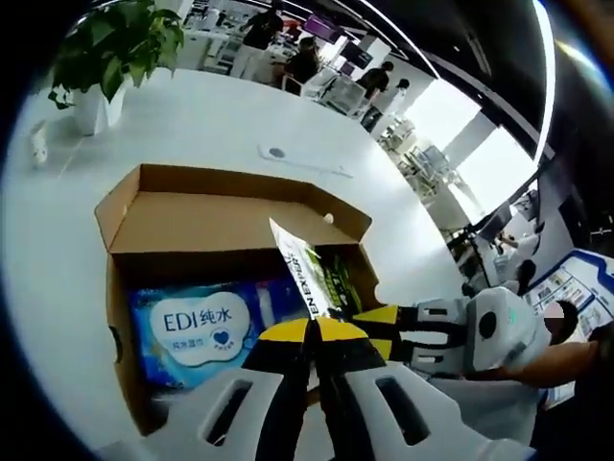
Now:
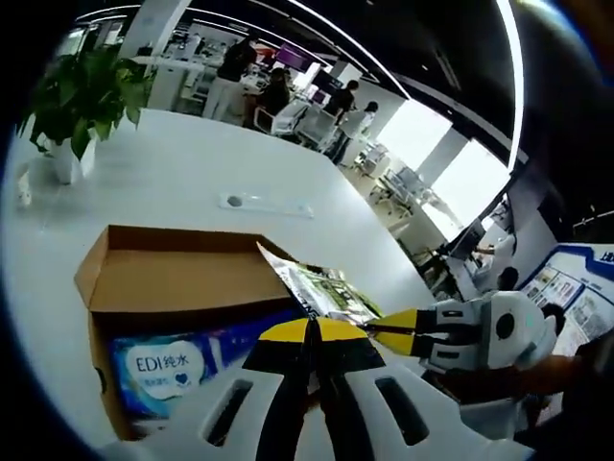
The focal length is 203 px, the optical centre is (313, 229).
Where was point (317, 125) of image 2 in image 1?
[346, 96]
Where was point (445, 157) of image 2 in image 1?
[472, 140]
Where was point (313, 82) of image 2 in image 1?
[341, 53]
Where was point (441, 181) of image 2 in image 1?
[467, 165]
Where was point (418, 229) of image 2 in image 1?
[443, 208]
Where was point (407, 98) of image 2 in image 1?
[436, 77]
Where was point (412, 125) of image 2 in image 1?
[440, 104]
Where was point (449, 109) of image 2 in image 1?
[479, 94]
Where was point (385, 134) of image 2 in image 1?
[412, 111]
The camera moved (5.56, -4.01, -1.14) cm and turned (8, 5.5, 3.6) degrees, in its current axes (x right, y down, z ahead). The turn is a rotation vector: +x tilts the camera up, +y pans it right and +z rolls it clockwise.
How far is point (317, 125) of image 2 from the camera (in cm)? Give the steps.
Same point in image 1: (346, 96)
Lens distortion: too large to triangulate
Depth by eye ≈ 288.3 cm
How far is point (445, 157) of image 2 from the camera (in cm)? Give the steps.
Same point in image 1: (472, 140)
Lens distortion: too large to triangulate
Depth by eye ≈ 403.2 cm
